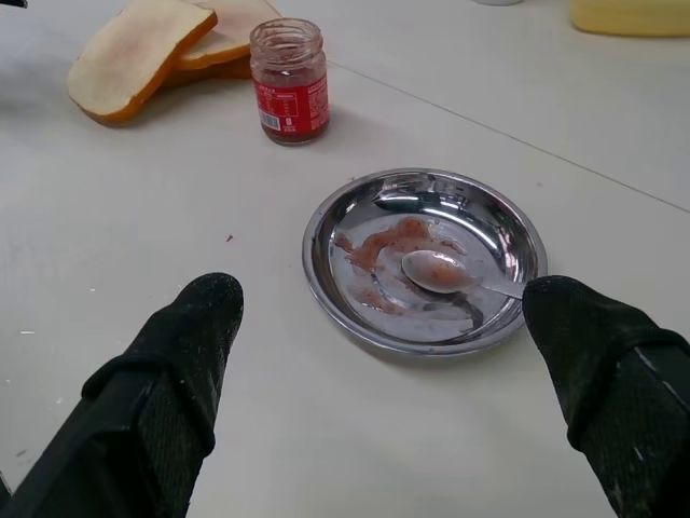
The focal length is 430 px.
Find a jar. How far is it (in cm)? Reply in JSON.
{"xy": [288, 58], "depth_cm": 31.2}
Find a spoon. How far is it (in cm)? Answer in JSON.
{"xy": [432, 270], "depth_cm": 26.2}
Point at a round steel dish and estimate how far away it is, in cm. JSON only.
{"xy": [374, 302], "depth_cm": 24.6}
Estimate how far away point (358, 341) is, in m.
0.238
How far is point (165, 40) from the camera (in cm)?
38.5
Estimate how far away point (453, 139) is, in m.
0.355
